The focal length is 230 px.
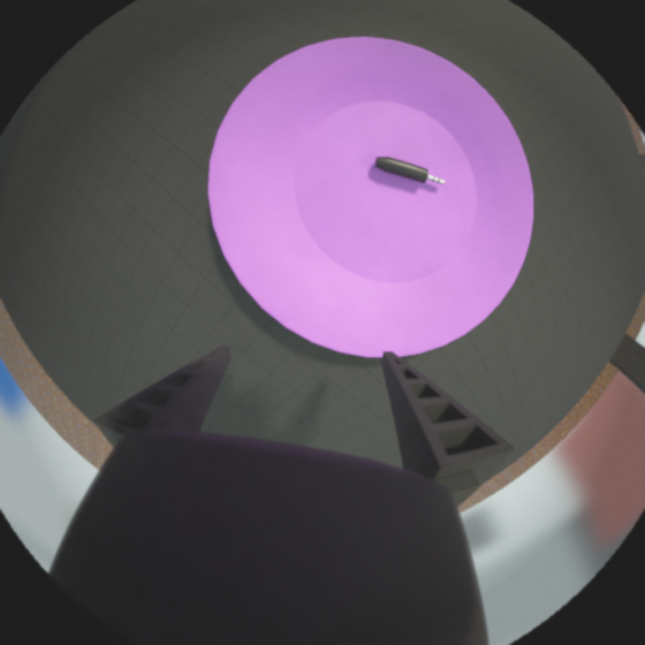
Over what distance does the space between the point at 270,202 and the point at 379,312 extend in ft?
0.32

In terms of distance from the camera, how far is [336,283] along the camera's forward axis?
0.14 metres

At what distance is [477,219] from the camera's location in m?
0.13

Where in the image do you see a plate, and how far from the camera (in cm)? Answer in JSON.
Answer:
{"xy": [358, 219], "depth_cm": 12.9}

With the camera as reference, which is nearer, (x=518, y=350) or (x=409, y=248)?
(x=409, y=248)

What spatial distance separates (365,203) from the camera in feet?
0.41

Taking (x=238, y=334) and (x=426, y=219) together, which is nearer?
(x=426, y=219)

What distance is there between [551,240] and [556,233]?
0.01 meters

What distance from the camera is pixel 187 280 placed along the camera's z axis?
144 mm

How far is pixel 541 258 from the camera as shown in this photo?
0.14m

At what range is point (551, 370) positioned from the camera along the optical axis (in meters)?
0.21

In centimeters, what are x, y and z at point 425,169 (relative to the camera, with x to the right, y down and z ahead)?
(6.1, -9.0, 10.7)

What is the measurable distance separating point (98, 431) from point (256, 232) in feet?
8.55

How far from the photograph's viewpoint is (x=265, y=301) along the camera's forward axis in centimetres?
13.2

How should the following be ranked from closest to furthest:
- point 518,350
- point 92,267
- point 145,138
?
point 145,138 → point 92,267 → point 518,350

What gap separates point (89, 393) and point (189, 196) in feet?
1.03

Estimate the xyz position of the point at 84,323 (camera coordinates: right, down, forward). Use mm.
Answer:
(-254, 1, 153)

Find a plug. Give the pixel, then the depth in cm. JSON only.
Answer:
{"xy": [406, 169], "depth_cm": 10.7}

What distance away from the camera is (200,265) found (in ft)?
0.46
